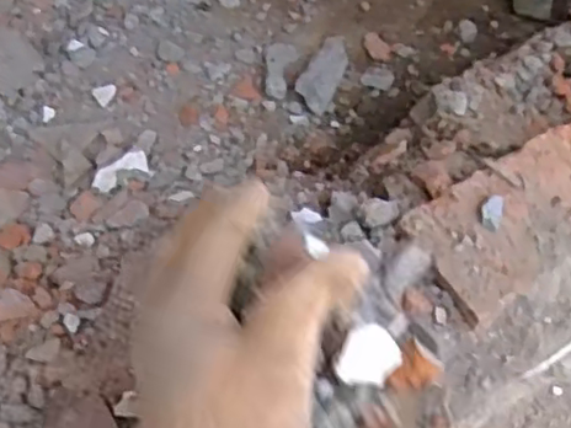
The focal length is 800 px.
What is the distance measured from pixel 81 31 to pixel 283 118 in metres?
0.21

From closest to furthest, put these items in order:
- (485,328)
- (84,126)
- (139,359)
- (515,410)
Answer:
(139,359), (485,328), (515,410), (84,126)

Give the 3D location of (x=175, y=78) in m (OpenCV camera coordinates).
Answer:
(-0.101, -0.124, 0.724)

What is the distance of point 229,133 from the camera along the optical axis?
27.34 inches

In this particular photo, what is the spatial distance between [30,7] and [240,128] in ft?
0.79

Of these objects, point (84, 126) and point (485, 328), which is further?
point (84, 126)

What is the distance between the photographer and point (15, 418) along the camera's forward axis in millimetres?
483

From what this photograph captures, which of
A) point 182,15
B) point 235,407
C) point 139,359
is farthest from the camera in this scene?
point 182,15

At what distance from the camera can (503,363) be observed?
49.9 centimetres

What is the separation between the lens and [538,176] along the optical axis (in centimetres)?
53.2

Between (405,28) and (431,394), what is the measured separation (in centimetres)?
39.0

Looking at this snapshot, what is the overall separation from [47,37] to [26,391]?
0.38 m

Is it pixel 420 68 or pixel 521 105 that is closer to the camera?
pixel 521 105

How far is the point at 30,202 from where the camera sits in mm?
645

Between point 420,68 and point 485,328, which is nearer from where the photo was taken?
point 485,328

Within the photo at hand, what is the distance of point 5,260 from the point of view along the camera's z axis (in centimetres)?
62.3

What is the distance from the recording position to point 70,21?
0.75 meters

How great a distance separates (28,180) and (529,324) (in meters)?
0.41

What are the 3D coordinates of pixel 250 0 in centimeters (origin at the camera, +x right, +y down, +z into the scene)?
(-3.4, -20.8, 77.5)

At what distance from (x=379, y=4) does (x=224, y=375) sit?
538 mm

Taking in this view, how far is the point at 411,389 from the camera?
36.5 cm

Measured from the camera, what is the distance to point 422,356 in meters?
0.36

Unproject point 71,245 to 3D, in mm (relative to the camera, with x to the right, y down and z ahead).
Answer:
(-168, 25, 622)
